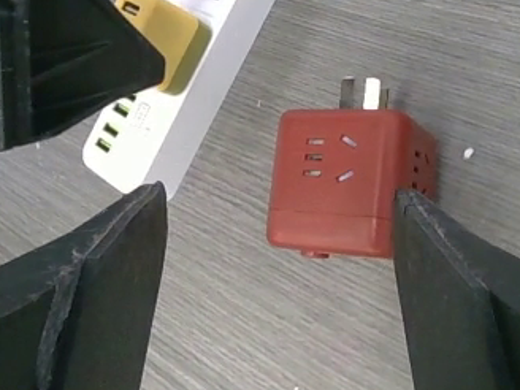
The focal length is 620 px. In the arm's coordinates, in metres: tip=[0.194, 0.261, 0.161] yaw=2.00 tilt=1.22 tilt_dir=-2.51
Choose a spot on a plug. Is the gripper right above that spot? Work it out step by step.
Plug: pixel (341, 164)
Where the gripper would land: (441, 257)
Gap right in the picture: about -0.020 m
Gap up in the picture: about 0.032 m
Picture right, in the arm's axes = (cos(yaw), sin(yaw)) = (cos(2.00), sin(2.00)) = (-0.416, 0.909)
Picture up, in the arm's axes = (-sin(yaw), cos(yaw)) = (-0.909, -0.416)
Move = gap right * picture right + gap up * picture up = -0.020 * (-0.416, 0.909) + 0.032 * (-0.909, -0.416) = (-0.021, -0.031) m
New position = tip + move = (0.194, 0.261) + (-0.021, -0.031) = (0.173, 0.230) m
Length of the move = sqrt((-0.021)^2 + (-0.031)^2) = 0.037 m
Lined up (within 0.02 m)? 0.037 >= 0.02, so no
